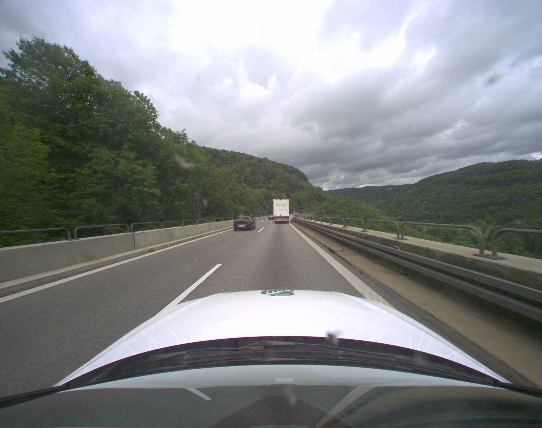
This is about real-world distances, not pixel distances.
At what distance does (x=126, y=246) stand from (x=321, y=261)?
25.1ft

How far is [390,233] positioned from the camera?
5473 mm

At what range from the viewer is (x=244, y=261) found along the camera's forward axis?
21.7ft

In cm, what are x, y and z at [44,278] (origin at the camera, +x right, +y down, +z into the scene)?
(-539, 152, 474)

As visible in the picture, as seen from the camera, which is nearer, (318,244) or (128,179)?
(318,244)

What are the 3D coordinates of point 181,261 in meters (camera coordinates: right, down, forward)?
(-3.06, 1.58, 6.66)

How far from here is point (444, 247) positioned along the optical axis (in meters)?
3.45

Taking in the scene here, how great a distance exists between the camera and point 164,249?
918 centimetres

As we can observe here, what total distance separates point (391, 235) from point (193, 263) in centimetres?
583

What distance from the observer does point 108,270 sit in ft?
19.5

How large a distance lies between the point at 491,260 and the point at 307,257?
15.4 ft

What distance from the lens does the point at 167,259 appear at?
7.08 m

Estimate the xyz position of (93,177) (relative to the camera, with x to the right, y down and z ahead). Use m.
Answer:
(-17.18, -3.33, 19.21)

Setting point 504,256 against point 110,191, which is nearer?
point 504,256

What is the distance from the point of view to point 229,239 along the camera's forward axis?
12.5m

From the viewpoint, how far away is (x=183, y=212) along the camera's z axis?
26623 mm

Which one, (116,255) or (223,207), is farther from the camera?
(223,207)

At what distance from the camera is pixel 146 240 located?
9.44 m

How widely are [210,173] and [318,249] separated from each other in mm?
44743

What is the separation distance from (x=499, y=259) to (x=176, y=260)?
7.66 metres

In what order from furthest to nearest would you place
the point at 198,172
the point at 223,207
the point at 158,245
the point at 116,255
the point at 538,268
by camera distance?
1. the point at 223,207
2. the point at 198,172
3. the point at 158,245
4. the point at 116,255
5. the point at 538,268

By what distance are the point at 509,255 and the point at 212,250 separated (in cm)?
836

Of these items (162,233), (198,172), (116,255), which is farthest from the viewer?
(198,172)
